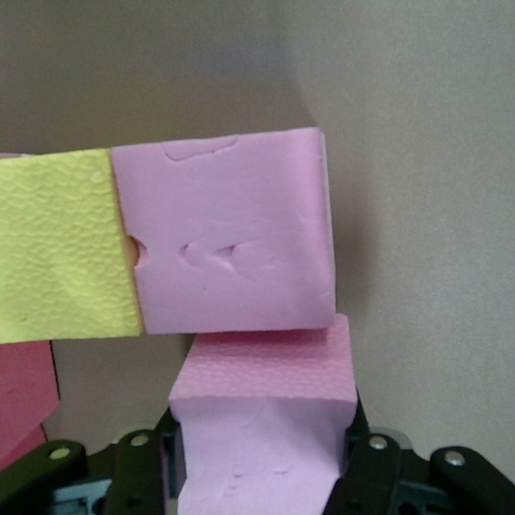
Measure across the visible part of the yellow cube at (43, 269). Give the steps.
True span: about 5.8 cm
Endpoints: (34, 155), (49, 338)
Span in the image = sqrt((49 - 34)^2 + (338 - 155)^2) = 184 px
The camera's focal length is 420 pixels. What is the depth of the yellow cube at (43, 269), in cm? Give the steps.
Depth = focal length * true span / span in the image = 420 * 5.8 / 184 = 13.2 cm
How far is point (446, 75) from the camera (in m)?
0.157
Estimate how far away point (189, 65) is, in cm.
16.7
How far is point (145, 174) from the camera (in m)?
0.121
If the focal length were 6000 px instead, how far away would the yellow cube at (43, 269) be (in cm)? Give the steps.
Depth = focal length * true span / span in the image = 6000 * 5.8 / 184 = 189.1 cm
